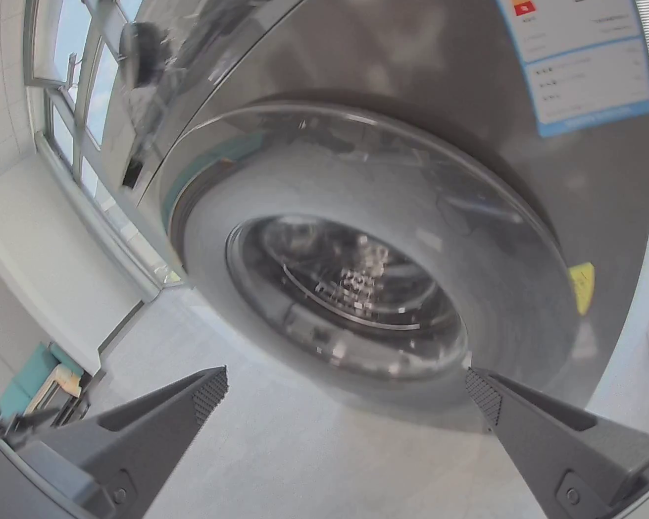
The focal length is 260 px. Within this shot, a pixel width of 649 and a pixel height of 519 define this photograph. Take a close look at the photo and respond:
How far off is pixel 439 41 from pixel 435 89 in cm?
2.3

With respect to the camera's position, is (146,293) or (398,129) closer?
(398,129)

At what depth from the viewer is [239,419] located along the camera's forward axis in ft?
2.821

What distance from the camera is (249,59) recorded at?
0.129 metres

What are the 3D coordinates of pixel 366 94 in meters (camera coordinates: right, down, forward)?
(0.022, -0.088, 0.120)

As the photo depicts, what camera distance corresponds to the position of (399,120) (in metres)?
0.123

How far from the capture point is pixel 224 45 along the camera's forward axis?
0.126 m

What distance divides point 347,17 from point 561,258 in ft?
0.619

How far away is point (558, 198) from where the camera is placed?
0.107 metres

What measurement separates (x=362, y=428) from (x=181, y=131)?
0.736 m

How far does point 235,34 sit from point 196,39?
0.032m

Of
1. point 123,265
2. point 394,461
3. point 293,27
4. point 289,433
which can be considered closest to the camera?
point 293,27

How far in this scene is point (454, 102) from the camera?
0.338 ft

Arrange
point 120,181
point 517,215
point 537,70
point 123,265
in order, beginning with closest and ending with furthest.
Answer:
1. point 537,70
2. point 517,215
3. point 120,181
4. point 123,265

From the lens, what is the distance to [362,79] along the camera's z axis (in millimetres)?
115

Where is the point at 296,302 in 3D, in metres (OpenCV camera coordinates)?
(-0.046, 0.071, 0.426)

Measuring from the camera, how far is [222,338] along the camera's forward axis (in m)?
1.405

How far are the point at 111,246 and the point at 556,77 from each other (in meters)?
3.665

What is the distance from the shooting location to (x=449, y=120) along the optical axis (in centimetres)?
11.1

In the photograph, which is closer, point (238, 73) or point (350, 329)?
point (238, 73)

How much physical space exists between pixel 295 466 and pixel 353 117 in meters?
0.826

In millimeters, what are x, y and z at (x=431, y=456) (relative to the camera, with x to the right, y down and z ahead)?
(231, 446, 467)

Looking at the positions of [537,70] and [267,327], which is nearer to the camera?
[537,70]
